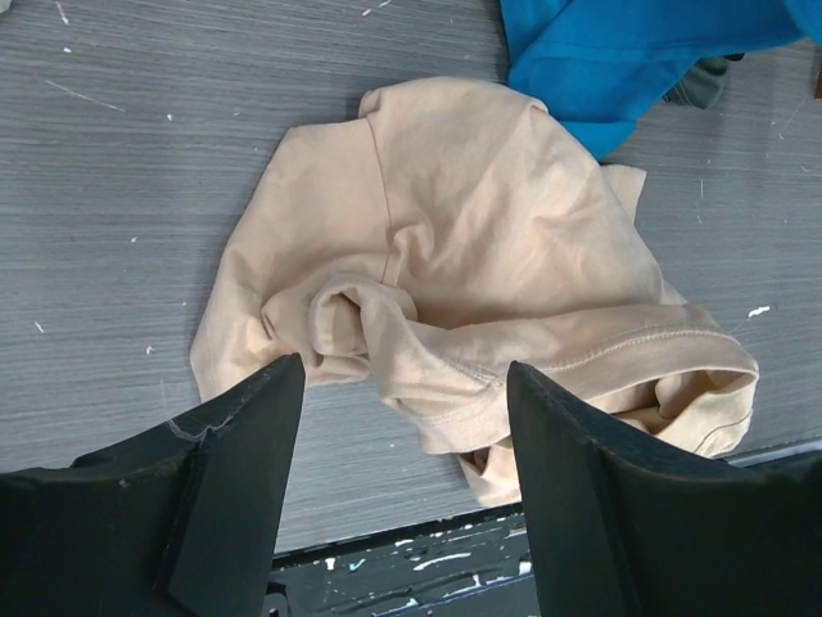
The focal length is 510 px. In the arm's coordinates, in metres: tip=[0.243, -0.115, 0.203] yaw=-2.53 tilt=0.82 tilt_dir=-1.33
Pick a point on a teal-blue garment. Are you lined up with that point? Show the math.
Teal-blue garment: pixel (600, 61)
Spot straight below the gripper: (329, 320)
Offset right in the picture ~ 0.188 m
Offset up in the picture ~ 0.156 m
Picture right, in the arm's axes = (cos(yaw), sin(yaw)) = (cos(-2.53), sin(-2.53)) = (-0.819, -0.574)
Picture up, in the arm's axes = (-sin(yaw), cos(yaw)) = (0.574, -0.819)
Move = offset right * picture right + offset up * picture up = 0.188 * (-0.819, -0.574) + 0.156 * (0.574, -0.819) = (-0.064, -0.236) m
Target = tip + move = (0.243, -0.115) + (-0.064, -0.236) = (0.179, -0.351) m
Distance to move = sqrt((-0.064)**2 + (-0.236)**2) = 0.245 m
Lined up (within 0.02 m)? 0.245 >= 0.02, so no
